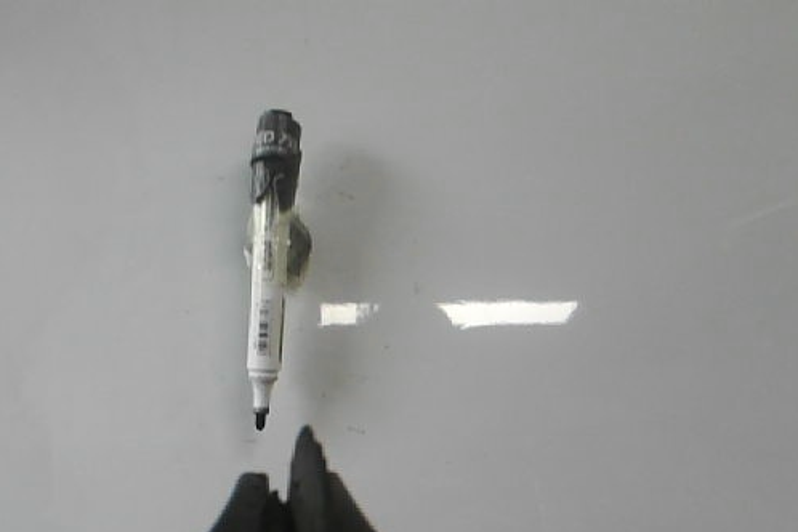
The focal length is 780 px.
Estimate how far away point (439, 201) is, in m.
0.358
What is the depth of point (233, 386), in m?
0.351
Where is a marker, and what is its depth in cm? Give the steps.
Pixel: (268, 265)
Edge pixels: (278, 109), (278, 370)
Apparent size = 370 - 109 = 261 px
True size ~ 10.8 cm
Depth = focal length * true size / apparent size = 780 * 10.8 / 261 = 32.3 cm
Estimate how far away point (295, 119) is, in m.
0.359
